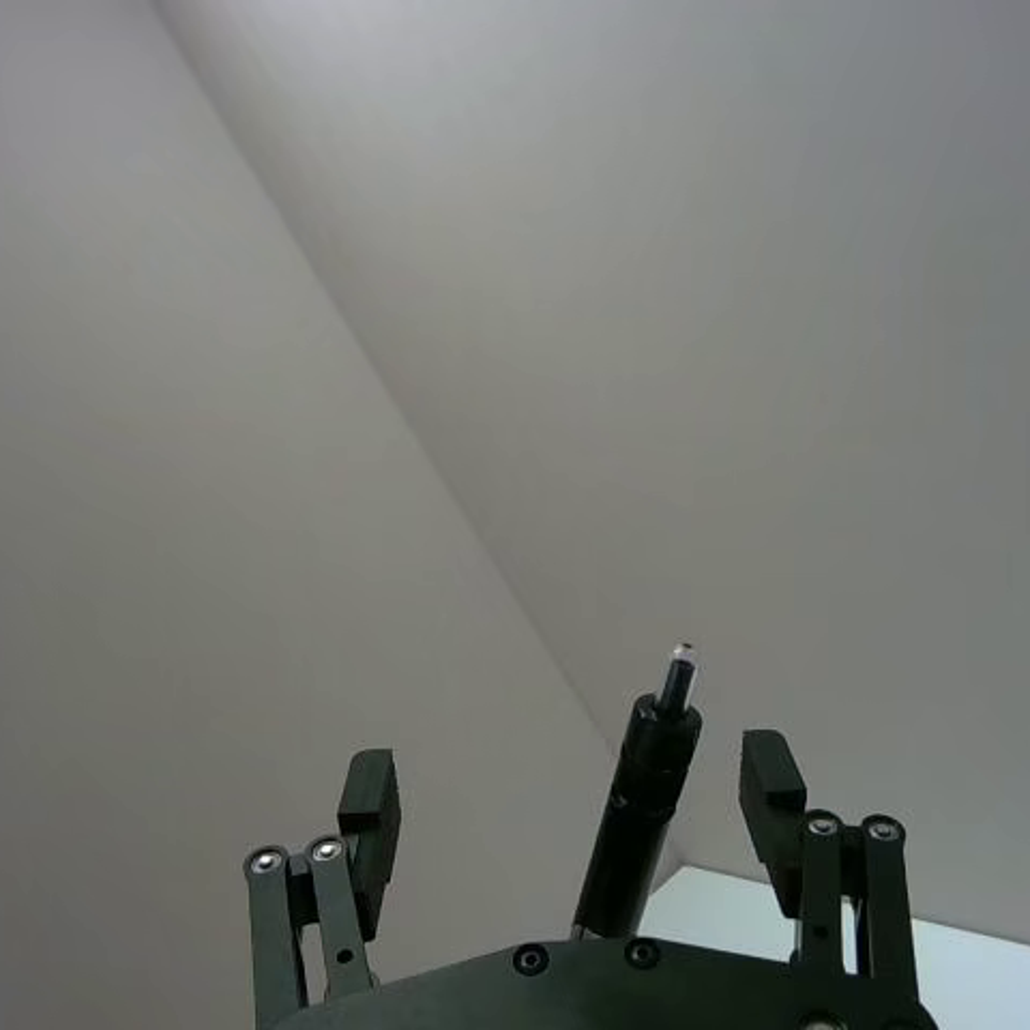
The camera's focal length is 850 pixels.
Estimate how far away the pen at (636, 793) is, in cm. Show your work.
Physical span ≈ 1.2 cm
Edge pixels: (611, 786), (677, 804)
Span in pixels = sqrt((677 - 611)^2 + (804 - 786)^2) = 68 px
Depth = focal length * physical span / span in pixels = 850 * 1.2 / 68 = 15.0 cm
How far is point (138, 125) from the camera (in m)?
0.690
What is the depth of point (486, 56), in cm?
46.7
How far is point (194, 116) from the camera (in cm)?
71.8
